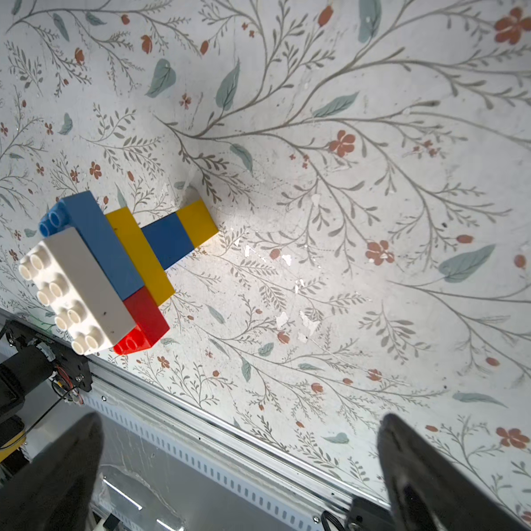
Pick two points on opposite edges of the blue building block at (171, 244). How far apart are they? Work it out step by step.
Actual size: about 3.1 cm
Edge pixels: (158, 220), (179, 259)
Size in the image = sqrt((179 - 158)^2 + (259 - 220)^2) = 44 px
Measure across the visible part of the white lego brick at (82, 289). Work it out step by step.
Actual size: about 3.5 cm
Edge pixels: (52, 310), (104, 275)
Size in the image = sqrt((104 - 52)^2 + (310 - 275)^2) = 63 px
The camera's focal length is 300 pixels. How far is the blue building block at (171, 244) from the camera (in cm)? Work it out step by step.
Depth = focal length * actual size / size in the image = 300 * 3.1 / 44 = 21.1 cm
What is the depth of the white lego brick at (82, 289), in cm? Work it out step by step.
Depth = focal length * actual size / size in the image = 300 * 3.5 / 63 = 16.7 cm
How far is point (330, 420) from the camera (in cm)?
29.5
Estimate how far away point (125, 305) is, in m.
0.18
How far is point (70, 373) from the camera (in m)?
0.49
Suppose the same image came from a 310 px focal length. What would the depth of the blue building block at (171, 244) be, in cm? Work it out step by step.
Depth = focal length * actual size / size in the image = 310 * 3.1 / 44 = 21.8 cm
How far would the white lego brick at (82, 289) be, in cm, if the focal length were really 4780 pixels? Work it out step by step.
Depth = focal length * actual size / size in the image = 4780 * 3.5 / 63 = 265.6 cm
